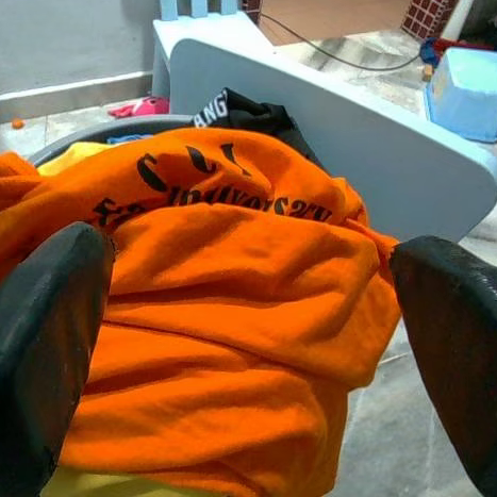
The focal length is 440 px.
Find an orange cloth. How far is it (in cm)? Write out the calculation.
Location: (253, 310)
Edges: (109, 472), (163, 134)
Size in pixels = sqrt((163 - 109)**2 + (472 - 134)**2) = 342 px
Real size ~ 17.5 cm
Distance = focal length * real size / size in pixels = 440 * 17.5 / 342 = 22.5 cm
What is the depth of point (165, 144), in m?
0.242
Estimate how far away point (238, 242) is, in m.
0.241
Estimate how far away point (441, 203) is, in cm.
40.9
